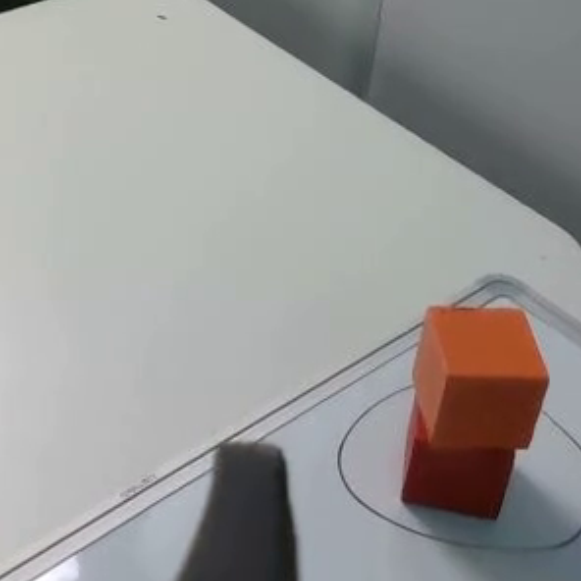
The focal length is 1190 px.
If this image were projected onto a see-through screen, is the drawn circle on the left or right for viewers behind the screen?
=> left
If this photo were flipped left-to-right, on which side would the drawn circle appear, left or right?
=> left
